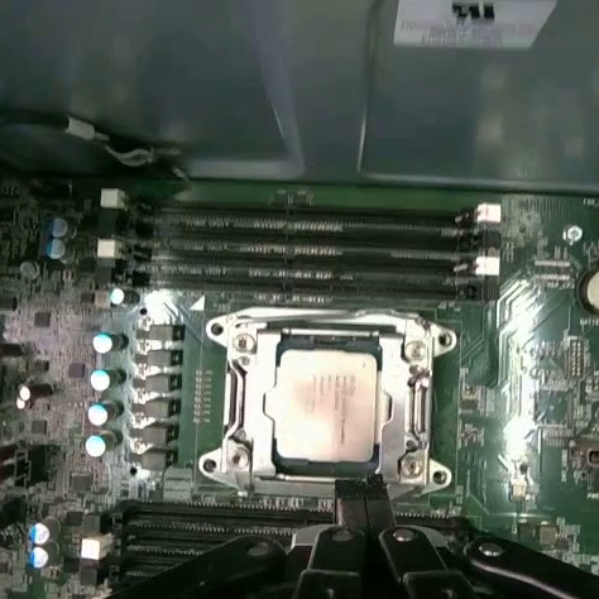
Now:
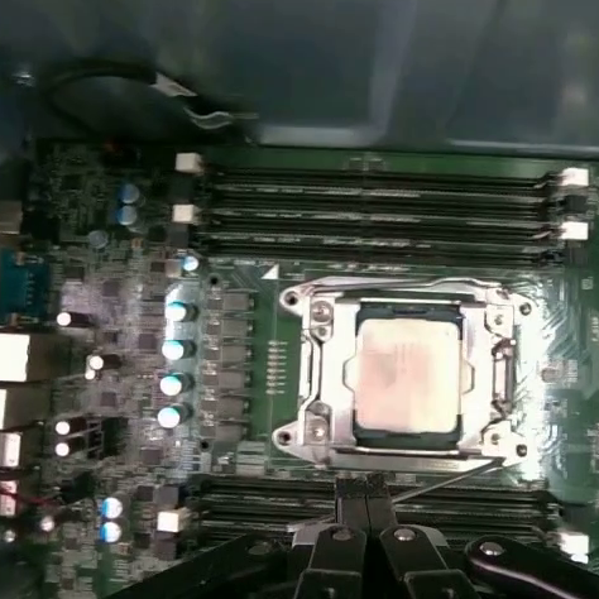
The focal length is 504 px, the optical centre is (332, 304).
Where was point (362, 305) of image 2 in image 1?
[283, 336]
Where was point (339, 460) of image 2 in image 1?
[262, 487]
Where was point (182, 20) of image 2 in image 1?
[76, 77]
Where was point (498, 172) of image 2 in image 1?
[419, 205]
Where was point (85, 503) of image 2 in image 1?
[16, 528]
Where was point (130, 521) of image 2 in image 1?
[60, 545]
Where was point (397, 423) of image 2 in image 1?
[316, 452]
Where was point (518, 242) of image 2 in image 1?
[439, 273]
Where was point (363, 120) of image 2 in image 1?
[282, 155]
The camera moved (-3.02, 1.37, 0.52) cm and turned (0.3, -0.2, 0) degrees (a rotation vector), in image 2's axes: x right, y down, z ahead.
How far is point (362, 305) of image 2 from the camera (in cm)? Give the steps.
Match in image 1: (283, 336)
Lens distortion: small
Without the rotation = (283, 336) rotated by (-0.3, 0.2, 0) degrees = (285, 339)
Parallax in x = 285 − 362 = -77 px
Pixels from centre = 285 − 332 = -47 px
Depth = (focal length × move right − pixels from centre × move ahead) / parallax = (504 × (-3.02) − (-47) × 0.52) / (-77) = (-1522.08 − (-24.44)) / (-77) = -1497.64 / (-77) = 19.4 cm
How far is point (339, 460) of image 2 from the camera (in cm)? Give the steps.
Match in image 1: (262, 487)
Lens distortion: small
Without the rotation = (262, 487) rotated by (-0.3, 0.2, 0) degrees = (264, 490)
Parallax in x = 264 − 339 = -75 px
Pixels from centre = 264 − 332 = -68 px
Depth = (focal length × move right − pixels from centre × move ahead) / parallax = (504 × (-3.02) − (-68) × 0.52) / (-75) = (-1522.08 − (-35.36)) / (-75) = -1486.72 / (-75) = 19.8 cm
